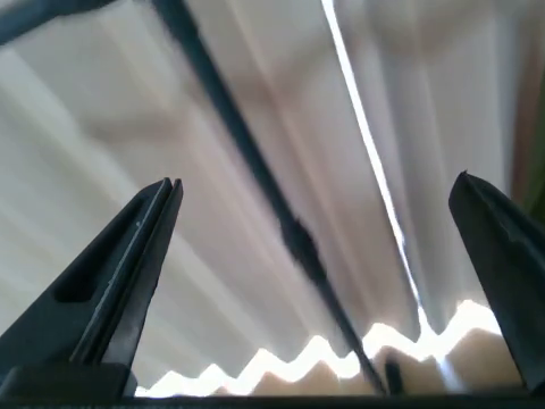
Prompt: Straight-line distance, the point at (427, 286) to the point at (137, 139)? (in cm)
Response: 77.4 centimeters

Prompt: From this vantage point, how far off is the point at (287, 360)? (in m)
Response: 1.121 meters

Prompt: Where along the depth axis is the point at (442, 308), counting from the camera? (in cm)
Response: 101.1 centimeters

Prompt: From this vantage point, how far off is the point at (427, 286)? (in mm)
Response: 929 millimeters

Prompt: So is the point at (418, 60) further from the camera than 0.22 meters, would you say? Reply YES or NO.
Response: YES

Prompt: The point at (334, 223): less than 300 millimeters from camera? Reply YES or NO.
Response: NO

